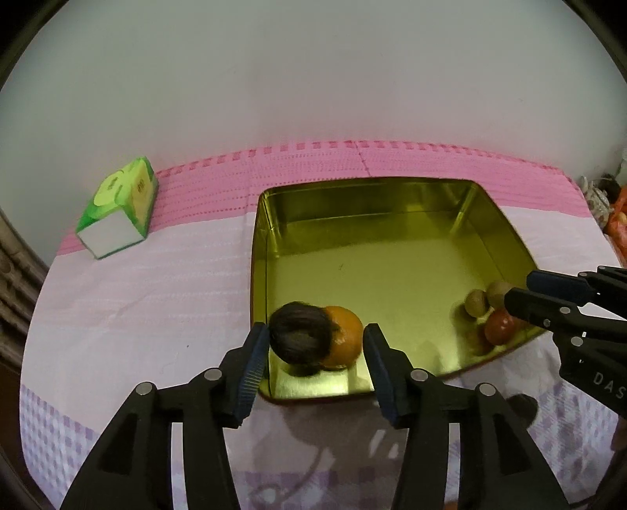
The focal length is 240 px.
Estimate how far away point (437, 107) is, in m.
0.301
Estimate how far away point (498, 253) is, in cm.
20.1
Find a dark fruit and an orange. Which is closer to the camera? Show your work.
Dark fruit: pixel (302, 334), depth ≈ 11.9 cm
Orange: pixel (345, 334), depth ≈ 14.8 cm
Depths: 11.9 < 14.8
Closer: dark fruit
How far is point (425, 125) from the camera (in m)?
0.330
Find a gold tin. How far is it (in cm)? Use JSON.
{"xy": [392, 275], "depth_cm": 20.9}
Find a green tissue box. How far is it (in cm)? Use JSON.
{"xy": [118, 208], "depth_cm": 20.7}
